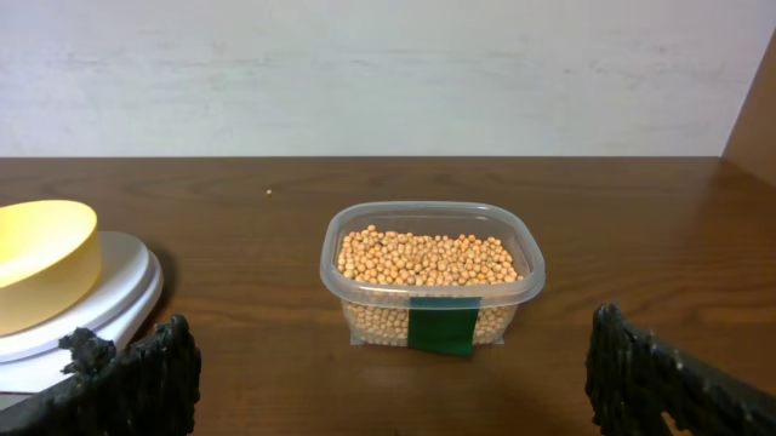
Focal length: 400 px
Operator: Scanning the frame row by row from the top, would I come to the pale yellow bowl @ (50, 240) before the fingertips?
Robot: yes
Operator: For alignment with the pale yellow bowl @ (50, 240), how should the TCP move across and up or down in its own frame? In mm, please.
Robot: left 278 millimeters, down 82 millimeters
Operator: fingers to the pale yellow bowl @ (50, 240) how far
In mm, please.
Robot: roughly 359 millimeters
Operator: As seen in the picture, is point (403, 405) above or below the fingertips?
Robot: below
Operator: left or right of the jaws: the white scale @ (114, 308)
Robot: left
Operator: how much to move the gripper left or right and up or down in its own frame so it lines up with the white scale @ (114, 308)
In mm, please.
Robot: left 201 millimeters, down 111 millimeters
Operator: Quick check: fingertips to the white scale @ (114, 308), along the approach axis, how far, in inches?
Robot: roughly 6.3 inches
